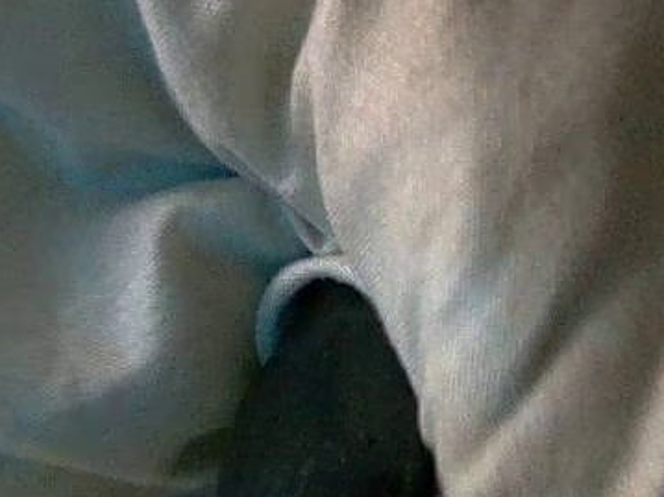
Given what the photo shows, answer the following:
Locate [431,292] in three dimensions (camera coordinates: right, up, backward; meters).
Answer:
(0.008, -0.003, -0.058)

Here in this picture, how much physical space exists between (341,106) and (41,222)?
35 mm

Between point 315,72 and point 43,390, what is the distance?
0.039 m

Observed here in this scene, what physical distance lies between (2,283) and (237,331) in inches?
0.87

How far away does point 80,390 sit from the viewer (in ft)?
0.240

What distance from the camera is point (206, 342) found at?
7.4 cm

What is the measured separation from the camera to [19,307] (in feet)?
0.242

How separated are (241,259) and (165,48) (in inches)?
0.88

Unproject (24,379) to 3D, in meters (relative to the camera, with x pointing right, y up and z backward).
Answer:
(-0.028, -0.012, -0.073)

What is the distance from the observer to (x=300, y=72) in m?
0.061

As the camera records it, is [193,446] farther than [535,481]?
Yes

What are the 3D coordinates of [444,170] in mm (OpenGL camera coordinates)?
(8, 6, -55)

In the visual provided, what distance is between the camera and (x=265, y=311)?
75 mm

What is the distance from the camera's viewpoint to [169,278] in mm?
73

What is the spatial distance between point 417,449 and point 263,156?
28 millimetres

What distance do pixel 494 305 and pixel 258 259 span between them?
2.8cm

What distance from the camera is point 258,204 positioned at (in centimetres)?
7.5

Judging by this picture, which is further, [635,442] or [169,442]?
[169,442]

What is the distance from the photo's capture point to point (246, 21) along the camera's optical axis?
0.061 m

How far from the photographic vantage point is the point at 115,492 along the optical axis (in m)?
0.081
